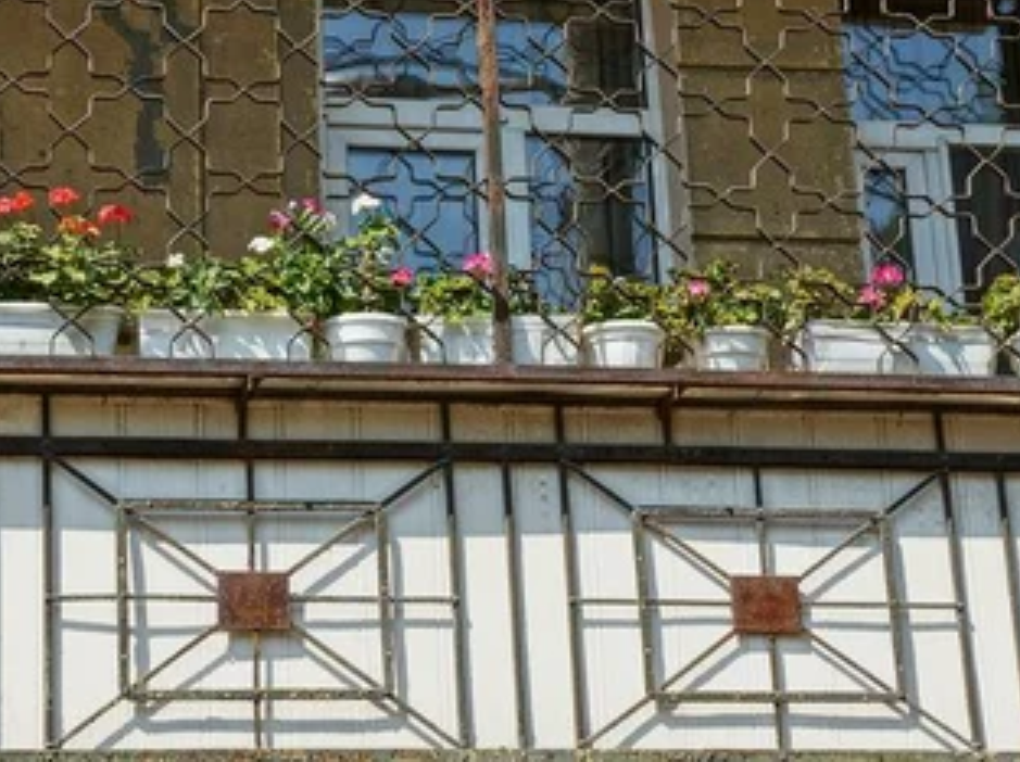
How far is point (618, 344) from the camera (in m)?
8.35
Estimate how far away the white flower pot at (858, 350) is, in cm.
848.4
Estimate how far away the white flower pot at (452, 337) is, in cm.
831.2
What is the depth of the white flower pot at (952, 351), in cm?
851.6
